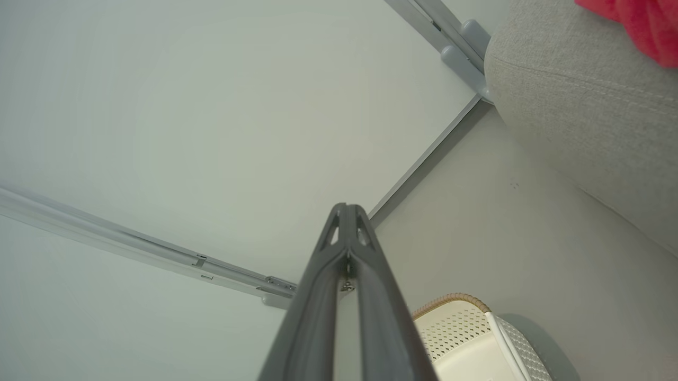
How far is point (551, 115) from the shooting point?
254 mm

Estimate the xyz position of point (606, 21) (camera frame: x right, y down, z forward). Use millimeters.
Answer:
(208, -131, 187)

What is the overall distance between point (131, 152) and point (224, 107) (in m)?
0.304

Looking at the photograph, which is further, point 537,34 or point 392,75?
point 392,75

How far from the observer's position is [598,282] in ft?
1.245

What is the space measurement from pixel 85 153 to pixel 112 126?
133 mm

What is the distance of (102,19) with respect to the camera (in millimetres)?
532

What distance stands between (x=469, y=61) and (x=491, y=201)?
0.347 m

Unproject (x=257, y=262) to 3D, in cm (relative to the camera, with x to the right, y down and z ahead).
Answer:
(-30.5, 27.5, 98.3)

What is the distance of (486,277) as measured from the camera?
0.533 m

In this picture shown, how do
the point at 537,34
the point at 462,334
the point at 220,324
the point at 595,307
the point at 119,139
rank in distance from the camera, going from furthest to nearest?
the point at 220,324, the point at 119,139, the point at 462,334, the point at 595,307, the point at 537,34

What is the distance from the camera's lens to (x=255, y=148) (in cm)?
73.2

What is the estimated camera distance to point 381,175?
808 mm

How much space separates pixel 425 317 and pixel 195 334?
0.624 m

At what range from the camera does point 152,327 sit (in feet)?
2.148

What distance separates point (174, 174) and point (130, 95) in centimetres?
23.3

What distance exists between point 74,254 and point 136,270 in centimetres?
15.5

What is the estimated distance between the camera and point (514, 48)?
0.285 metres

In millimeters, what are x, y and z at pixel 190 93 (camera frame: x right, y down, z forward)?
(-363, -239, 636)

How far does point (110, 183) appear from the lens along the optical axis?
29.59 inches

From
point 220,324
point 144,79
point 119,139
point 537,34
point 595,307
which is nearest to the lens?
point 537,34

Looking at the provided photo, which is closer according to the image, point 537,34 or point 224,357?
point 537,34
